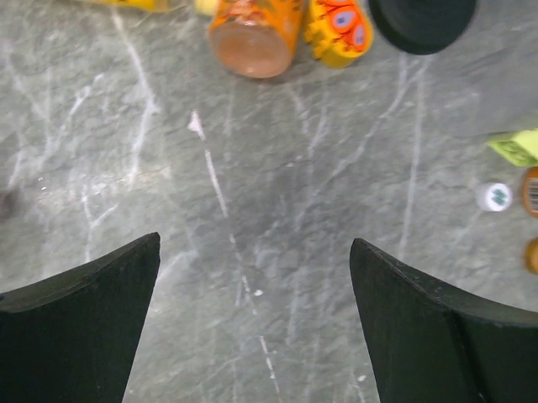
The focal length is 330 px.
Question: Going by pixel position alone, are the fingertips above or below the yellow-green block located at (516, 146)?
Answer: below

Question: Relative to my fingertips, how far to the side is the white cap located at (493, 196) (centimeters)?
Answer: right 23.1

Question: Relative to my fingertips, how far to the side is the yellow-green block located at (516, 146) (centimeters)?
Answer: right 24.4

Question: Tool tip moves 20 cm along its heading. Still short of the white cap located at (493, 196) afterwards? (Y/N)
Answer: N

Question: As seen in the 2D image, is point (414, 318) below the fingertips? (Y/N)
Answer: Y

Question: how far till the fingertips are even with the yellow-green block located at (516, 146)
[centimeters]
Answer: 16.5

